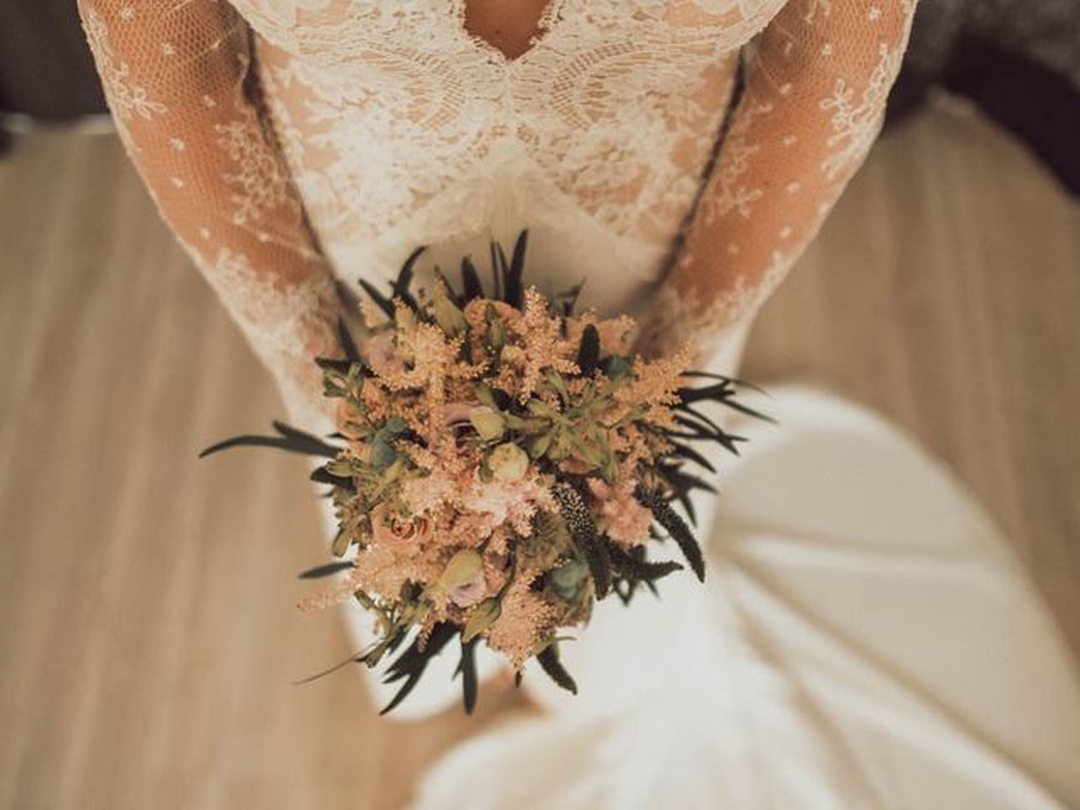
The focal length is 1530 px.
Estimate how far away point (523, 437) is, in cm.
81.9
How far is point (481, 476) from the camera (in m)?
0.802
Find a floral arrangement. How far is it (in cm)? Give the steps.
Location: (498, 469)
Edges: (311, 601), (685, 348)
Size in pixels = √((685 - 311)² + (601 - 348)²) = 452 px
Physical size ≈ 24.6 cm
Depth = focal length · physical size / size in pixels = 1530 · 24.6 / 452 = 83.3 cm
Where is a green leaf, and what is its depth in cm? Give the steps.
Location: (279, 442)
Edges: (199, 453), (336, 448)
Size in pixels = √((336 - 199)² + (453 - 448)²) = 137 px
Physical size ≈ 8.4 cm
Depth = focal length · physical size / size in pixels = 1530 · 8.4 / 137 = 93.8 cm
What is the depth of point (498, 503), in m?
0.802
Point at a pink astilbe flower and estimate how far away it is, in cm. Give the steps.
Location: (522, 623)
Edges: (510, 662), (529, 583)
Size in pixels = √((529 - 510)² + (662 - 583)²) = 81 px
Physical size ≈ 4.4 cm
Depth = focal length · physical size / size in pixels = 1530 · 4.4 / 81 = 83.1 cm
